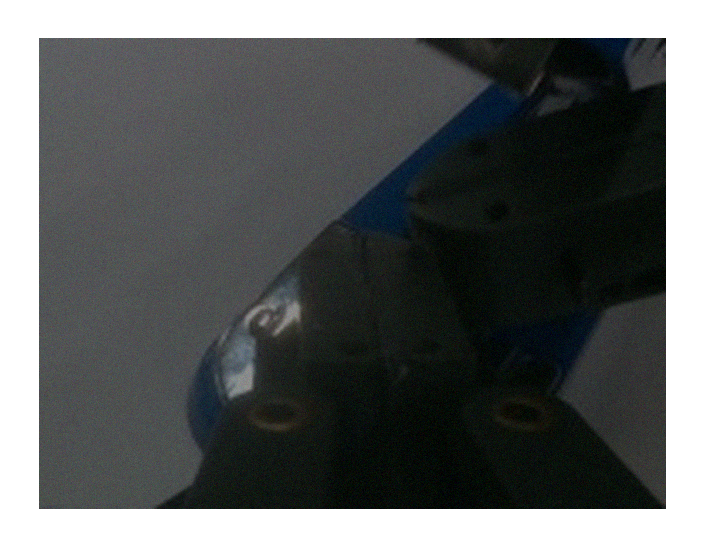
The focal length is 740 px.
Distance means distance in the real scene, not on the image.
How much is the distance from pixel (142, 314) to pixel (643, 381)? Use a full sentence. The actual distance between pixel (142, 314) and pixel (643, 381) is close to 105 mm.
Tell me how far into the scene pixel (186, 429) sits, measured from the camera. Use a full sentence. Seen from the camera, pixel (186, 429) lies at a depth of 137 mm.
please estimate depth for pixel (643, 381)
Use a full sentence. The camera is separated from pixel (643, 381) by 159 mm.
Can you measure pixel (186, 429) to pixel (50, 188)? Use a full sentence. In the real scene, pixel (186, 429) and pixel (50, 188) are separated by 66 mm, point to point.
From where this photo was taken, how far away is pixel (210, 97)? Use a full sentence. Pixel (210, 97) appears at a camera distance of 184 mm.
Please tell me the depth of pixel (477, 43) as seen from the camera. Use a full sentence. Looking through the camera, pixel (477, 43) is about 95 mm away.
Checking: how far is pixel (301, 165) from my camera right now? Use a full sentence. Pixel (301, 165) is at a depth of 177 mm.
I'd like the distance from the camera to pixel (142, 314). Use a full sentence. The camera's distance to pixel (142, 314) comes out to 149 mm.
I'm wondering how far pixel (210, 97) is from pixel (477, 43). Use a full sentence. Taking depth into account, pixel (477, 43) and pixel (210, 97) are 105 mm apart.
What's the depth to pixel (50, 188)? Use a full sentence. Relative to the camera, pixel (50, 188) sits at a depth of 161 mm.
